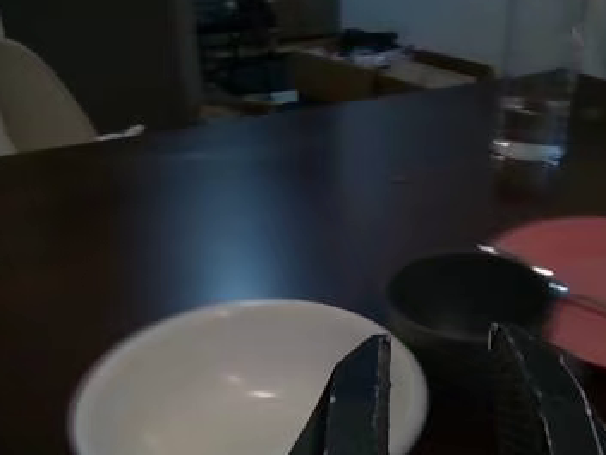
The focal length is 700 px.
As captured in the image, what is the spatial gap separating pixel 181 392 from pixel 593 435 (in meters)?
0.304

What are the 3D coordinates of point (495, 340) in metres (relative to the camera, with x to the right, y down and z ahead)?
(0.028, 0.017, 0.101)

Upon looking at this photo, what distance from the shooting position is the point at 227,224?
1.975ft

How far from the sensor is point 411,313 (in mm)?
390

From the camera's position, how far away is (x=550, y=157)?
70.9 cm

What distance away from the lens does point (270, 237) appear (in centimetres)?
57.5

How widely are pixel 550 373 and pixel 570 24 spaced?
25.43 inches

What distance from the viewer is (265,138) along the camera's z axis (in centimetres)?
80.7

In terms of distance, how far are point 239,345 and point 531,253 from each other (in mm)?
247

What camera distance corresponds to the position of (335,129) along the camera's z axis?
0.837 metres

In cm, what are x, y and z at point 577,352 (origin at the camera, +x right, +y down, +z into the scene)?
(16.6, 7.6, 40.7)

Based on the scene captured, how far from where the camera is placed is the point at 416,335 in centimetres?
34.7

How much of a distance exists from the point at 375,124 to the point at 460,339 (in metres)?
0.548

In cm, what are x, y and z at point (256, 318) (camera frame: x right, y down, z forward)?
(-2.4, 4.9, 38.6)

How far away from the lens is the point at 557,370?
86 millimetres

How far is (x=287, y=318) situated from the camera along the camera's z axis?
1.266 feet
